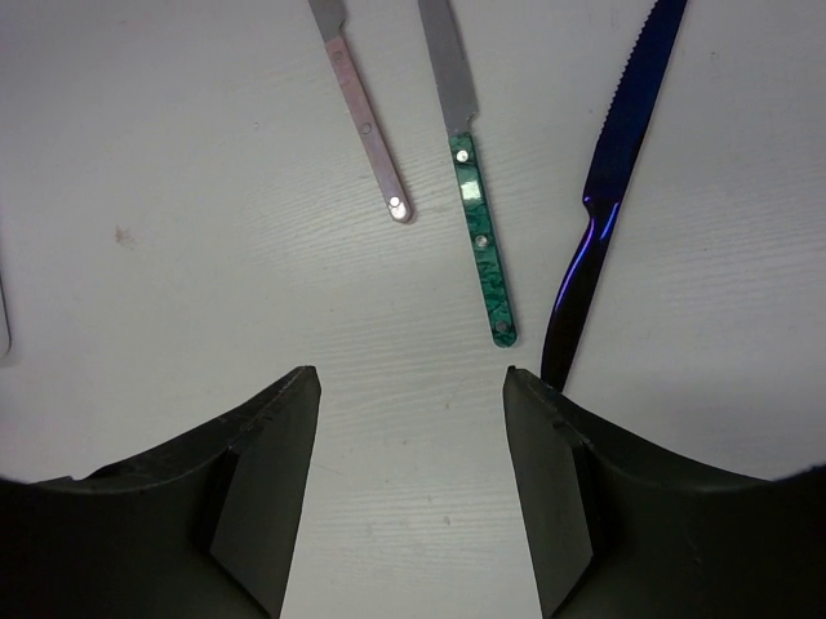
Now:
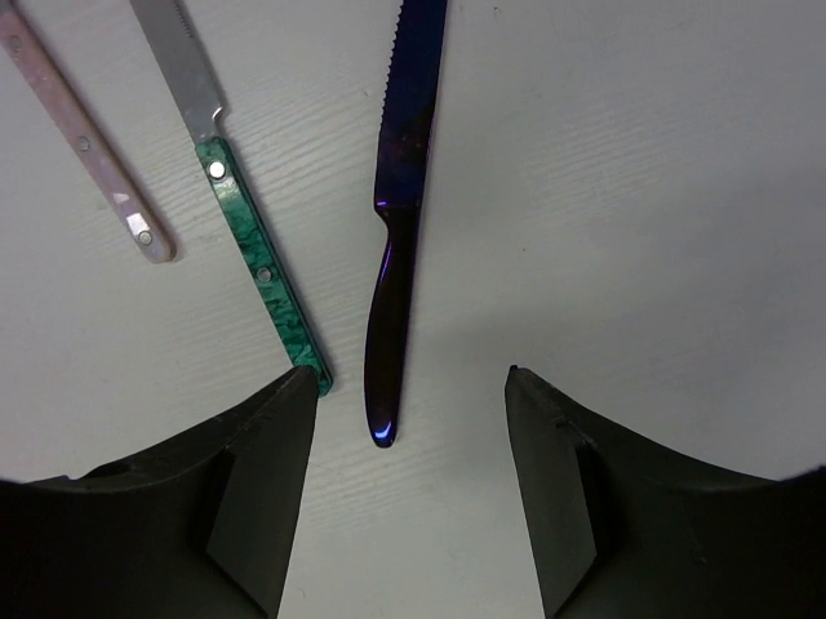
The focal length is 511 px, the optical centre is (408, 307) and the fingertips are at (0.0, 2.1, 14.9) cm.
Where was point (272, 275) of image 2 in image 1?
[488, 241]
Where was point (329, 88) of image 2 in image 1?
[563, 105]
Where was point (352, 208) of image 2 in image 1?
[564, 198]
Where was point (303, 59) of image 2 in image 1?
[546, 82]
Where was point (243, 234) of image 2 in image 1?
[471, 206]
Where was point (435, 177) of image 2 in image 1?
[637, 183]
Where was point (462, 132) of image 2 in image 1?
[667, 148]
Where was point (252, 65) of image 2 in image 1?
[505, 83]
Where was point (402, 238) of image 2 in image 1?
[601, 227]
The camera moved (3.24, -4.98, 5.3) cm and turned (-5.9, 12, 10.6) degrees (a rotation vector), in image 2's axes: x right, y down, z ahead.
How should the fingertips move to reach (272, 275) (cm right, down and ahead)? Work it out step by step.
Same point in image 1: (488, 241)
Lens distortion: small
Corrected for the turn = (488, 241) rotated by (5.9, -12, -10.6) degrees = (363, 184)
Parallax in x = 363 - 272 = 91 px
Pixels from centre = 363 - 408 = -45 px
Depth = (focal length * move right - pixels from centre * move ahead) / parallax = (511 * 3.24 - (-45) * 5.3) / 91 = (1655.64 - (-238.5)) / 91 = 1894.14 / 91 = 20.8 cm
Right of the camera = (x - centre x) * depth / focal length = (272 - 408) * 20.8 / 511 = -5.5 cm
Down from the camera = (y - centre y) * depth / focal length = (275 - 307) * 20.8 / 511 = -1.3 cm
Offset = (right, down, depth) - fingertips = (-5.5, -1.3, 20.8) - (0.0, 2.1, 14.9) = (-5.5, -3.4, 5.9) cm
Is that point where the fingertips would close? no
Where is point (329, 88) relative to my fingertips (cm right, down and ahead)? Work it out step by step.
Same point in image 1: (563, 105)
Lens distortion: small
Corrected for the turn = (563, 105) rotated by (5.9, -12, -10.6) degrees = (412, 33)
Parallax in x = 412 - 329 = 83 px
Pixels from centre = 412 - 408 = 4 px
Depth = (focal length * move right - pixels from centre * move ahead) / parallax = (511 * 3.24 - 4 * 5.3) / 83 = (1655.64 - 21.2) / 83 = 1634.44 / 83 = 19.7 cm
Right of the camera = (x - centre x) * depth / focal length = (329 - 408) * 19.7 / 511 = -3.0 cm
Down from the camera = (y - centre y) * depth / focal length = (88 - 307) * 19.7 / 511 = -8.4 cm
Offset = (right, down, depth) - fingertips = (-3.0, -8.4, 19.7) - (0.0, 2.1, 14.9) = (-3.0, -10.5, 4.8) cm
Is that point where the fingertips would close? no
